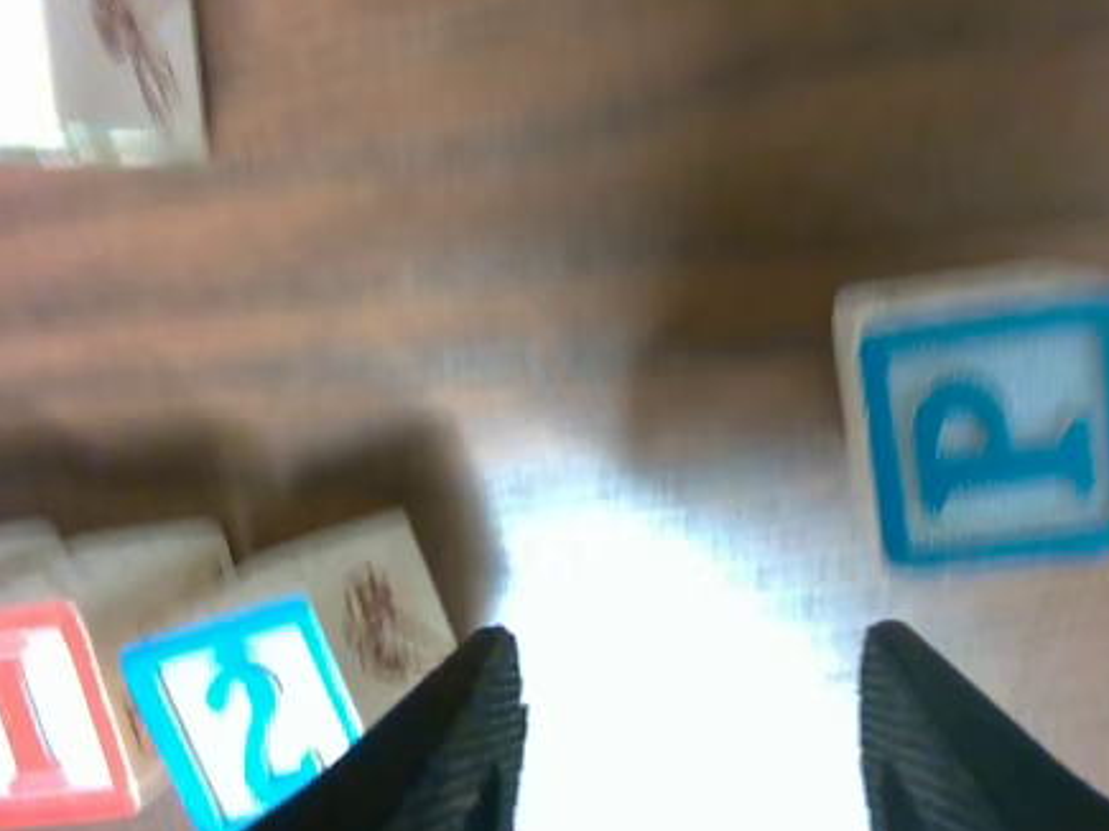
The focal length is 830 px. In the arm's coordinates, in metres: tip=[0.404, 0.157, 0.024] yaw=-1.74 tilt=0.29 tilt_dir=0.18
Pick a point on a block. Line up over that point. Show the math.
Block: pixel (985, 358)
Going straight down, the gripper lands at: (703, 573)
Error right in the picture ≈ 0.032 m
Error up in the picture ≈ 0.039 m
Picture right, in the arm's axes = (cos(yaw), sin(yaw)) = (cos(-1.74), sin(-1.74)) = (-0.168, -0.986)
Picture up, in the arm's axes = (-sin(yaw), cos(yaw)) = (0.986, -0.168)
Move = error right * picture right + error up * picture up = 0.032 * (-0.168, -0.986) + 0.039 * (0.986, -0.168) = (0.033, -0.038) m
New position = tip + move = (0.404, 0.157) + (0.033, -0.038) = (0.437, 0.119) m
Distance to move = sqrt(0.033^2 + (-0.038)^2) = 0.050 m
Lined up already (within 0.02 m)? 0.050 >= 0.02, so no
